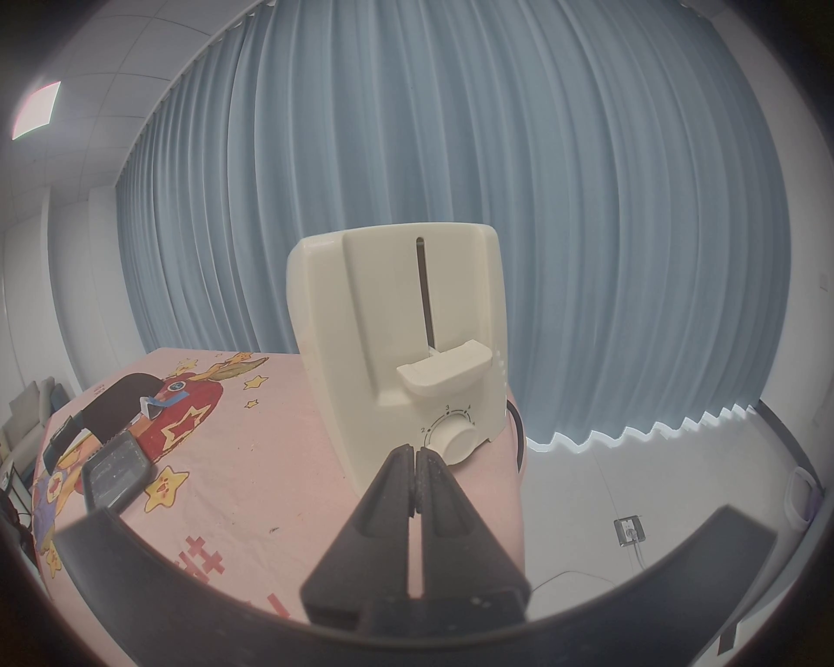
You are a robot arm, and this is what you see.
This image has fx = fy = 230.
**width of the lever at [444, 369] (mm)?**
22 mm

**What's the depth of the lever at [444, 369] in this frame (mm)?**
107 mm

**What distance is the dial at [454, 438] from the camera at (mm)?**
120 mm

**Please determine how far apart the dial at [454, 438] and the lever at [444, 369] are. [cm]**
4.5 cm

